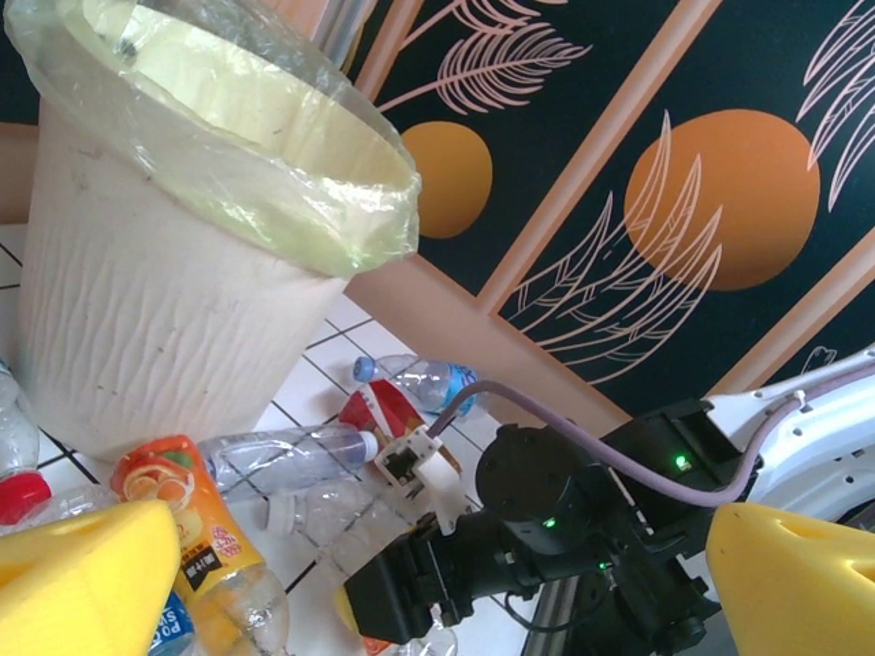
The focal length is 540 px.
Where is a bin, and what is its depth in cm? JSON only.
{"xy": [220, 181], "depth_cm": 30.2}
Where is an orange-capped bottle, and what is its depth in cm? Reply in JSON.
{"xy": [233, 595], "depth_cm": 35.6}
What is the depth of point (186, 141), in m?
0.289
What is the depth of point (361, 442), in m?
0.551
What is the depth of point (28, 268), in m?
0.387
